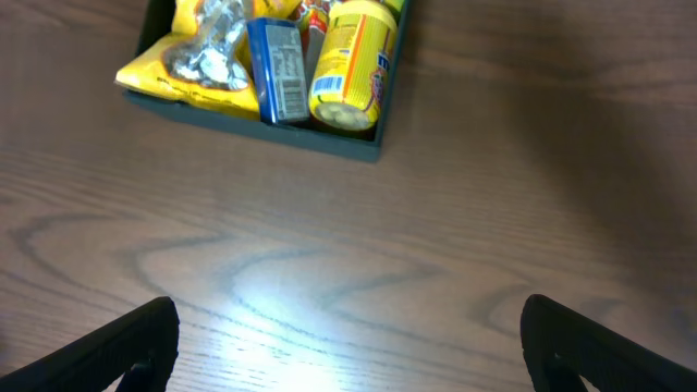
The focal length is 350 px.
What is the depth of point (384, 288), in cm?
32.2
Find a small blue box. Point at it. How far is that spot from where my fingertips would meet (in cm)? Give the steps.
Where the fingertips would meet: pixel (344, 324), depth: about 9.5 cm
Small blue box: pixel (274, 34), depth: about 25.7 cm
Forward = object depth - fingertip depth = 25.7 - 9.5 = 16.2 cm
Right of the fingertips: about -5.1 cm
Down from the fingertips: about -15.2 cm
Distance = sqrt(forward^2 + right^2 + down^2) = sqrt(16.2^2 + (-5.1)^2 + (-15.2)^2) = 22.8 cm
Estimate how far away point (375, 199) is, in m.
0.33
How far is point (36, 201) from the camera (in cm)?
34.3
